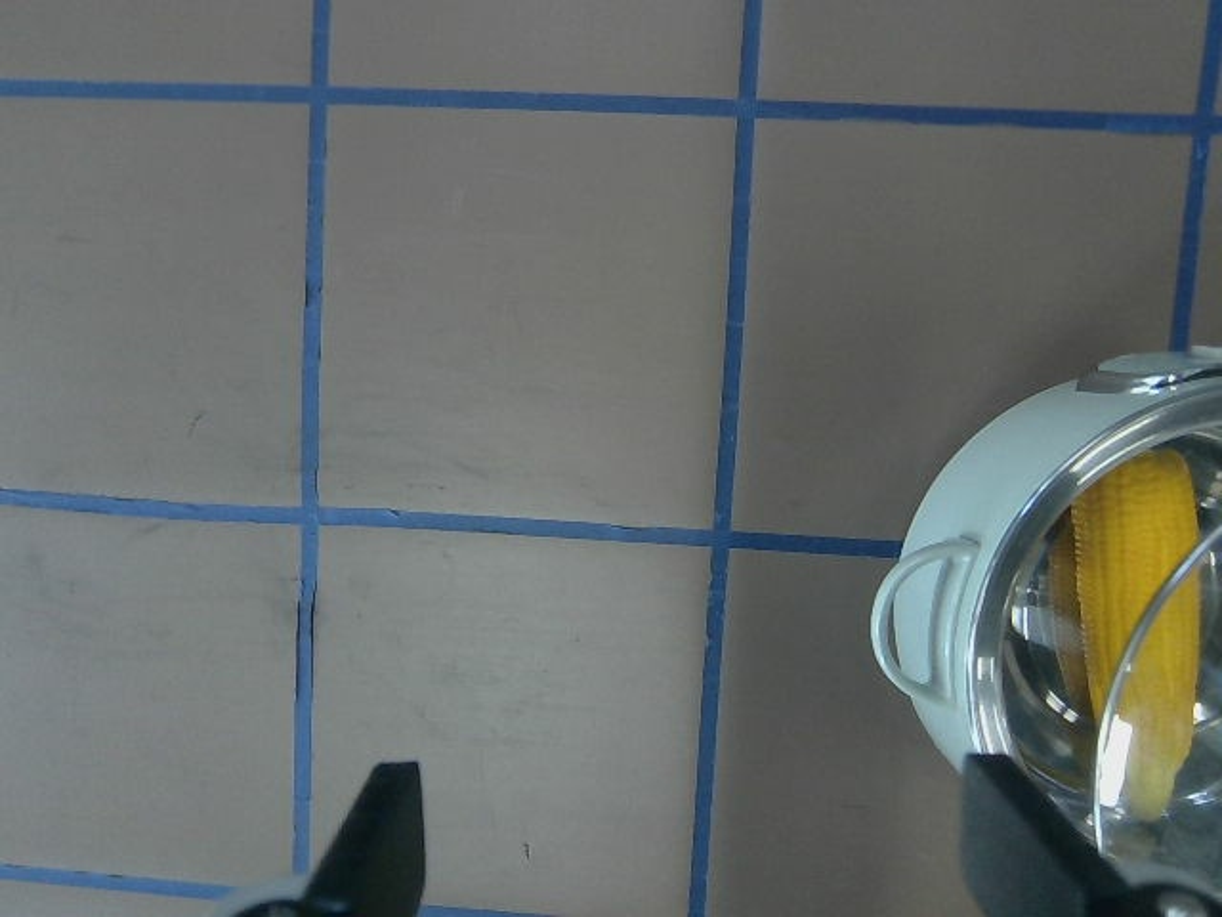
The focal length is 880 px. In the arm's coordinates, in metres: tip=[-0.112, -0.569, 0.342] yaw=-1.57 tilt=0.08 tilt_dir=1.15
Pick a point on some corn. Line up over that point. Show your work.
Corn: at (1135, 520)
Going straight down, the gripper lands at: (680, 516)
Gap right in the picture: about 0.204 m
Gap up in the picture: about 0.013 m
Picture right, in the arm's axes = (cos(yaw), sin(yaw)) = (cos(-1.57), sin(-1.57)) = (0.001, -1.000)
Picture up, in the arm's axes = (-sin(yaw), cos(yaw)) = (1.000, 0.001)
Move = gap right * picture right + gap up * picture up = 0.204 * (0.001, -1.000) + 0.013 * (1.000, 0.001) = (0.013, -0.204) m
Goal = tip + move = (-0.112, -0.569) + (0.013, -0.204) = (-0.099, -0.773) m
Distance to move = sqrt(0.013^2 + (-0.204)^2) = 0.204 m
Lined up to begin with (within 0.02 m)? 0.204 >= 0.02, so no
